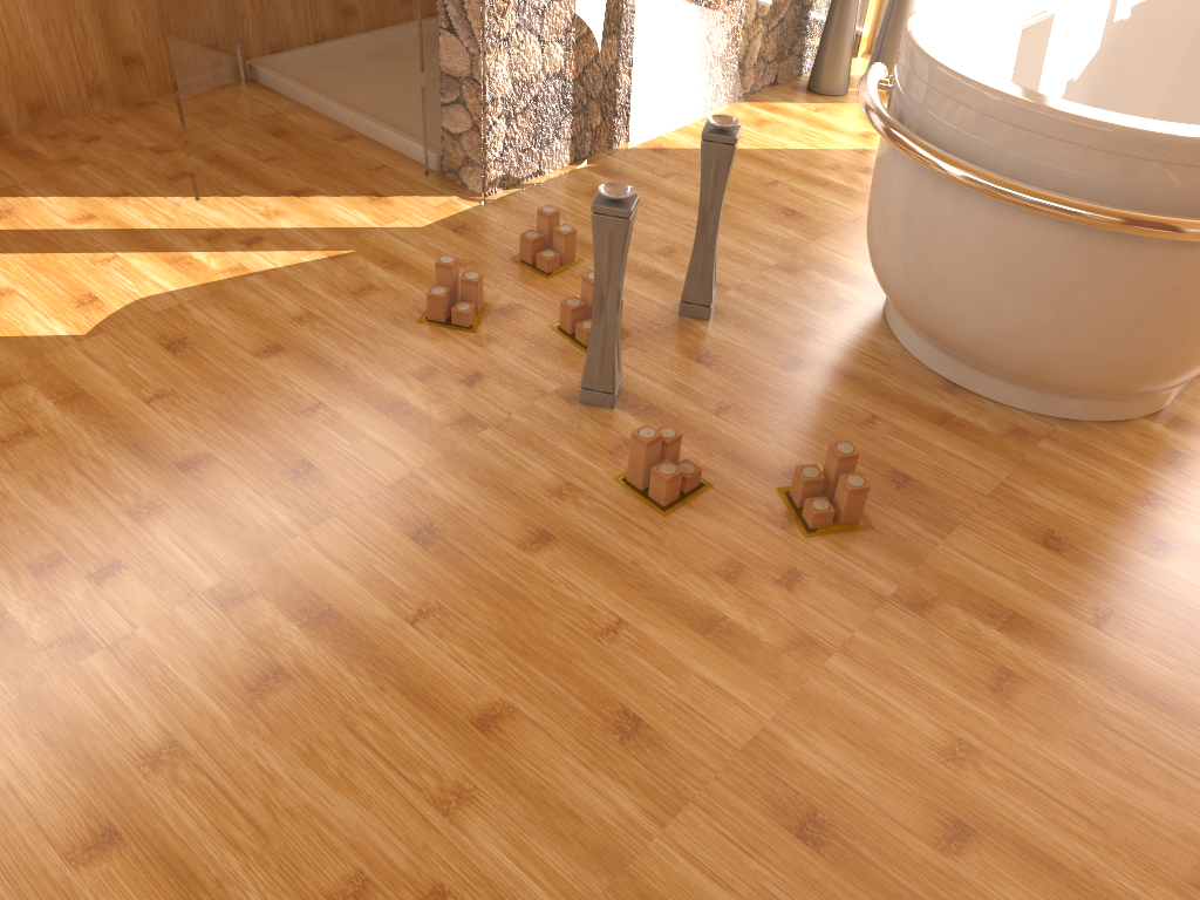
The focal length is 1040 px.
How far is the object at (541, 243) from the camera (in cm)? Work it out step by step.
Opposite edges: (557, 208), (527, 265)
Real size ≈ 16.5 cm
Size in pixels = √((557 − 527)² + (265 − 208)²) = 64 px
Distance = focal length × real size / size in pixels = 1040 × 16.5 / 64 = 268.1 cm
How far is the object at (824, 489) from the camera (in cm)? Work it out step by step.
Opposite edges: (831, 442), (831, 532)
Real size ≈ 17.0 cm
Size in pixels = 532 − 442 = 90 px
Distance = focal length × real size / size in pixels = 1040 × 17.0 / 90 = 196.4 cm
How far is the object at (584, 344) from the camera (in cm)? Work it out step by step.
Opposite edges: (550, 325), (631, 335)
Real size ≈ 18.8 cm
Size in pixels = √((631 − 550)² + (335 − 325)²) = 82 px
Distance = focal length × real size / size in pixels = 1040 × 18.8 / 82 = 238.4 cm
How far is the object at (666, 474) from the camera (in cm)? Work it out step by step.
Opposite edges: (631, 432), (706, 487)
Real size ≈ 17.7 cm
Size in pixels = √((706 − 631)² + (487 − 432)²) = 93 px
Distance = focal length × real size / size in pixels = 1040 × 17.7 / 93 = 197.9 cm
